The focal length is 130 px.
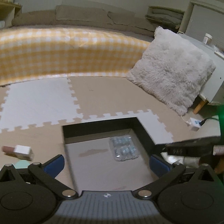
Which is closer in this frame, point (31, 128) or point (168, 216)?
point (168, 216)

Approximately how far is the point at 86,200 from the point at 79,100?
43.1 cm

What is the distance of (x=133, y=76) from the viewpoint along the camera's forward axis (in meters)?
0.669

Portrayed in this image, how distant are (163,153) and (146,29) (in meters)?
1.979

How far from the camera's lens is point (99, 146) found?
324 mm

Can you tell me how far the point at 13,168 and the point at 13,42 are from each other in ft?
1.688

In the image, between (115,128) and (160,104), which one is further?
(160,104)

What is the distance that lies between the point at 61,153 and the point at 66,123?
4.05 inches

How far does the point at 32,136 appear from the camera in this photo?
0.296 meters

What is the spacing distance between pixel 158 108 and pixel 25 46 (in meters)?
0.615

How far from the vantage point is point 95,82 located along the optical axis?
0.586 meters

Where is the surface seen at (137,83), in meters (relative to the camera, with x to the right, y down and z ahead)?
(0.130, -0.150, 0.653)

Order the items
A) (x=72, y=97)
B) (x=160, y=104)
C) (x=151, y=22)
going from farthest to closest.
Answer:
(x=151, y=22) → (x=160, y=104) → (x=72, y=97)

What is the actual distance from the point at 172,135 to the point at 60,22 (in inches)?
61.25

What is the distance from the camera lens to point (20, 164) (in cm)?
21.7

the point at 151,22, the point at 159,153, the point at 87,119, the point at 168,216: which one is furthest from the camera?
the point at 151,22

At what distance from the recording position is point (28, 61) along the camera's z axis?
0.432 metres

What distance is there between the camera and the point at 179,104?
555mm

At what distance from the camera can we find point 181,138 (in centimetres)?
43.1

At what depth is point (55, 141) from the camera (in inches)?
12.03

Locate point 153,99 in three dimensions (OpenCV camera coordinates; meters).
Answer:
(0.201, -0.065, 0.601)

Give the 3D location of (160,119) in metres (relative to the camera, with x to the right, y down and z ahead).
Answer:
(0.195, 0.026, 0.489)

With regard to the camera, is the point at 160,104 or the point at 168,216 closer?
the point at 168,216
